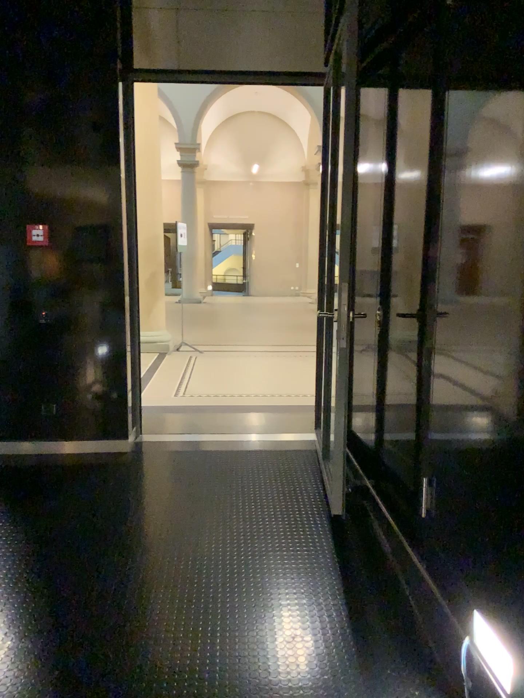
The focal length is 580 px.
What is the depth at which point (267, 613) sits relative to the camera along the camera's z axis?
2.33m

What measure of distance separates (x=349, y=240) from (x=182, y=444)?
2.15m

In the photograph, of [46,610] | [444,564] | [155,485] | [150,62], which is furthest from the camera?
[150,62]

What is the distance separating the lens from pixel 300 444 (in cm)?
427

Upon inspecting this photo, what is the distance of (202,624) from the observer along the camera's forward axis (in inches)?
89.1

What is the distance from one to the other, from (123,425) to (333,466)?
5.00ft

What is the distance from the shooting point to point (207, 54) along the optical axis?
4.14 m

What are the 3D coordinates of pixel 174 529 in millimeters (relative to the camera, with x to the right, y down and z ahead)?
(-441, 961, 2963)

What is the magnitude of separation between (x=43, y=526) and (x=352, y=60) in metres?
2.72

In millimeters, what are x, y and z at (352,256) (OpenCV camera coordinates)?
(448, -418, 2846)

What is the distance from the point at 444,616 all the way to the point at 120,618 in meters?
1.24

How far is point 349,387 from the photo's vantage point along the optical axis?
295cm

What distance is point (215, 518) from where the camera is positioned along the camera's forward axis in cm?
308

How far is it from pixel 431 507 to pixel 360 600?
54 centimetres

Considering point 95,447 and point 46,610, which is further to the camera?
point 95,447

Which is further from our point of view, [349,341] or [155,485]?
[155,485]

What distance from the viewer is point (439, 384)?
7.34 feet

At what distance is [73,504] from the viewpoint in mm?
3162

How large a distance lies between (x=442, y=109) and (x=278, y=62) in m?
2.30

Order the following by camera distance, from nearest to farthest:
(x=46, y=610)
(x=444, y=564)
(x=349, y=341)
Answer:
1. (x=444, y=564)
2. (x=46, y=610)
3. (x=349, y=341)

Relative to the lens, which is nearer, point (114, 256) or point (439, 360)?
point (439, 360)

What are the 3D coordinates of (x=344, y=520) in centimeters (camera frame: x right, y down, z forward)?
(44, 95, 307)

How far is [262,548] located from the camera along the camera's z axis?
9.14ft
